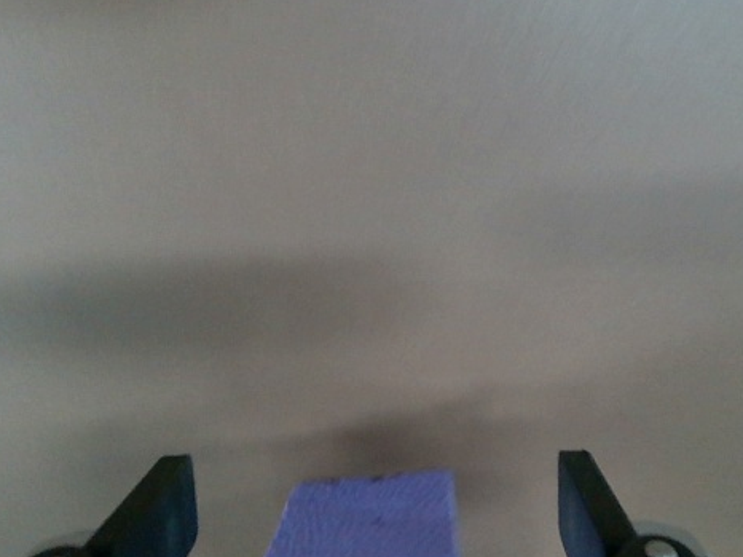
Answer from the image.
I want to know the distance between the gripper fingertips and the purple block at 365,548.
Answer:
27 mm
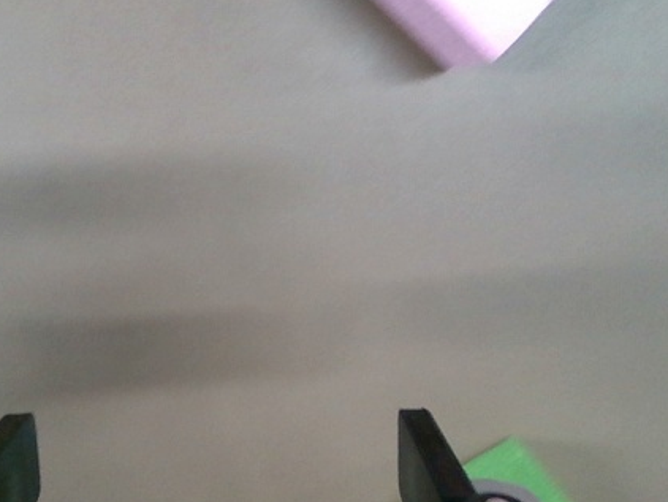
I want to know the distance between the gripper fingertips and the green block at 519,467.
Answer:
206 mm
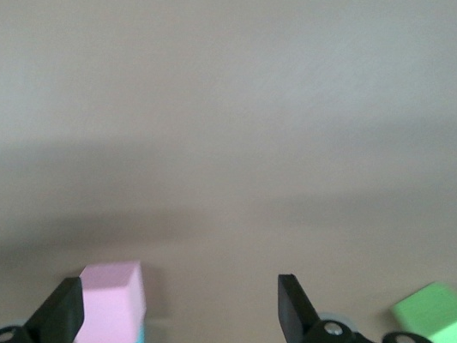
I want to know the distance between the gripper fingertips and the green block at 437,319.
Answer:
344 mm
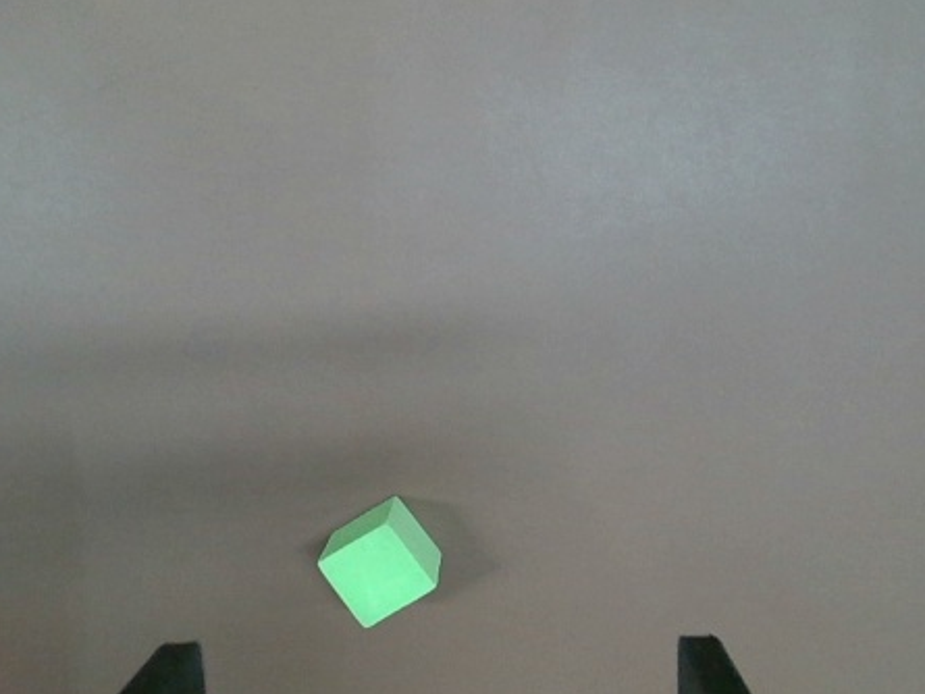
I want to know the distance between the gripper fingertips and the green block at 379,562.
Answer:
408 mm
